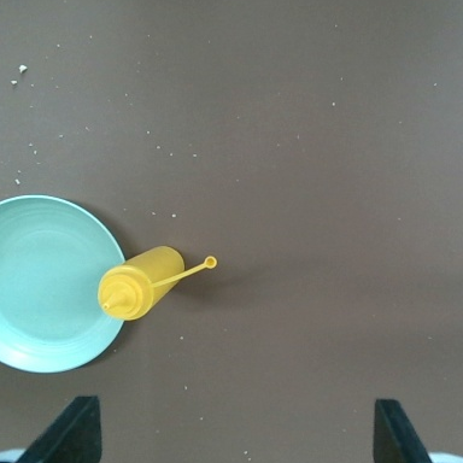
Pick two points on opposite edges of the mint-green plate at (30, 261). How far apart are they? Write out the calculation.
Actual span ≈ 19.7 cm
Edges: (34, 371), (38, 195)
Span in pixels = √((38 - 34)² + (371 - 195)²) = 176 px
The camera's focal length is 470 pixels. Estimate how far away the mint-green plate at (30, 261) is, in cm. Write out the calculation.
Depth = focal length × actual span / span in pixels = 470 × 19.7 / 176 = 52.6 cm
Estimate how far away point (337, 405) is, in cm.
55.0
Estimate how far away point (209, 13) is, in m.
0.50
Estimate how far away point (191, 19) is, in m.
0.50
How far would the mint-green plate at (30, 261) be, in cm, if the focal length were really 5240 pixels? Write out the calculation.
Depth = focal length × actual span / span in pixels = 5240 × 19.7 / 176 = 586.5 cm
